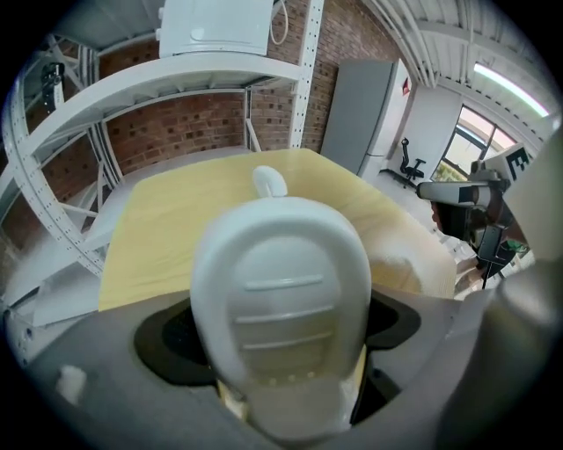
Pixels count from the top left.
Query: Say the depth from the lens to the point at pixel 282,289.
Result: roughly 7.2 centimeters
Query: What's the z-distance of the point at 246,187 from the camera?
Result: roughly 26.7 centimeters
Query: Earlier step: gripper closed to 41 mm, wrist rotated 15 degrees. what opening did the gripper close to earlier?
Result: 41 mm
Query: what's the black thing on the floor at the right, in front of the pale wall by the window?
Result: It's an office chair.
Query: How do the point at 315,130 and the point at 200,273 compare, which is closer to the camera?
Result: the point at 200,273
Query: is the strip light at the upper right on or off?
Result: The strip light is on.
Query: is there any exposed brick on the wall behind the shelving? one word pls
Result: Yes
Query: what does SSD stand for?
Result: Solid-state drive
